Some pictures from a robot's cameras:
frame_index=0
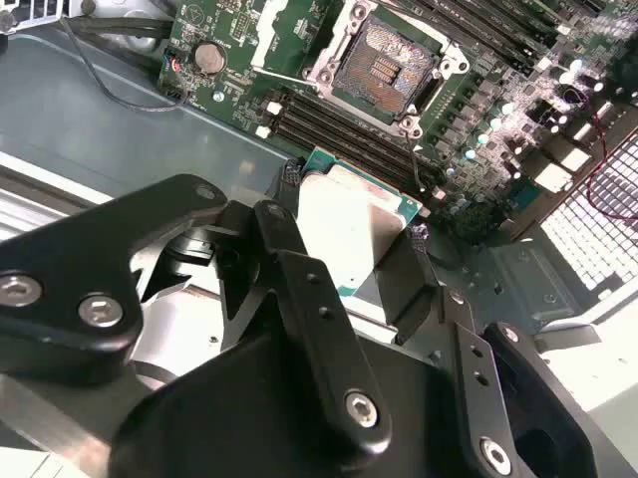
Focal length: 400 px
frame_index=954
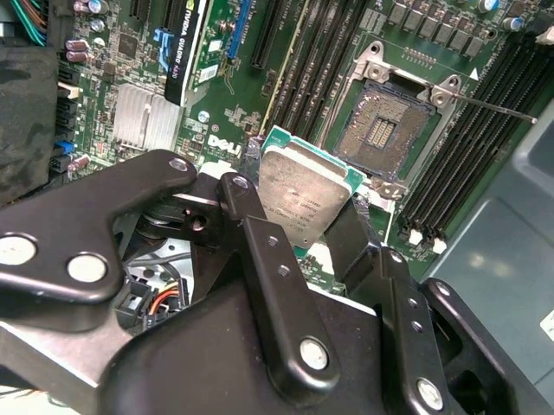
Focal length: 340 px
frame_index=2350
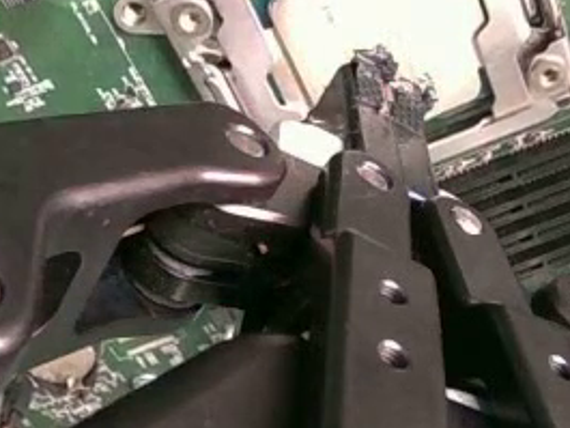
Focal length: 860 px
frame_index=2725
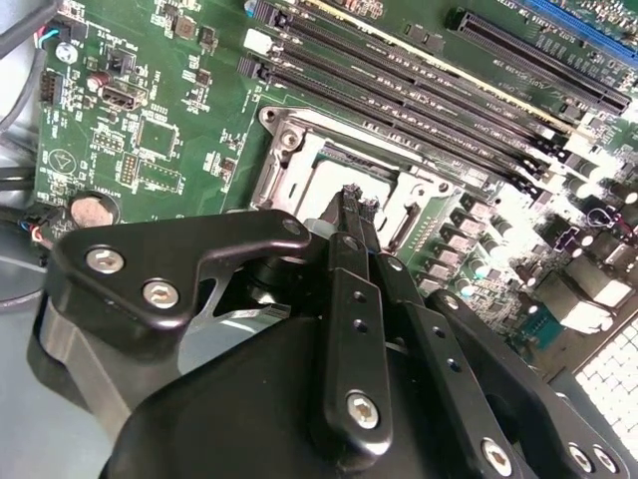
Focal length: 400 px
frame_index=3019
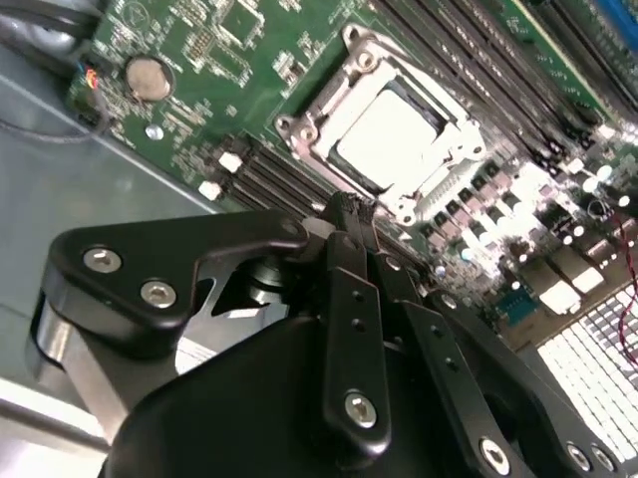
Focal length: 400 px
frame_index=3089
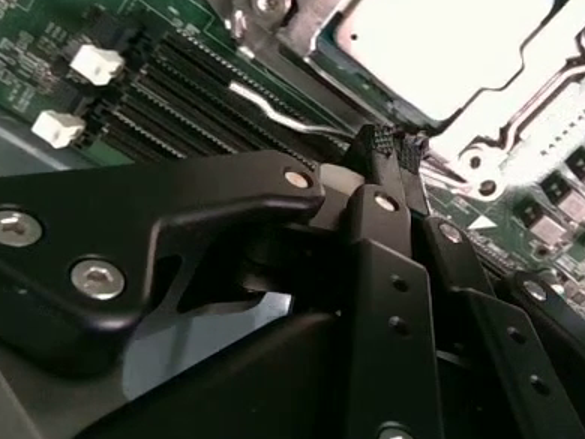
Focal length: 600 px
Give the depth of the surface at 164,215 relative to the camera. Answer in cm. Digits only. 9.1
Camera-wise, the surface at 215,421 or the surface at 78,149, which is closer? surface at 215,421
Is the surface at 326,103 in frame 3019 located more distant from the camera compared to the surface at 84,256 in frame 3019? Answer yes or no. yes
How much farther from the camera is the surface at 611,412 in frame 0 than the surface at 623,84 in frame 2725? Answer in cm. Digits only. 36.7
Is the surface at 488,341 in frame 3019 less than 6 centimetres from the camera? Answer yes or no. no
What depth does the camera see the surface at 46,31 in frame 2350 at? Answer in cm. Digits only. 19.3
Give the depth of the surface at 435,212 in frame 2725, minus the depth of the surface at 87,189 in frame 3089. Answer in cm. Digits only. 12.1
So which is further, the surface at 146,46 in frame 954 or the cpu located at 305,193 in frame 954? surface at 146,46 in frame 954
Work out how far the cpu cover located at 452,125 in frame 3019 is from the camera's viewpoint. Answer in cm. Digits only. 20.9
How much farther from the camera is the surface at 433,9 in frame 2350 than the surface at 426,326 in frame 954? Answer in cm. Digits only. 9.4
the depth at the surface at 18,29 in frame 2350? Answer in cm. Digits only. 19.2
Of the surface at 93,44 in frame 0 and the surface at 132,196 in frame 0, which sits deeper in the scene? surface at 93,44 in frame 0
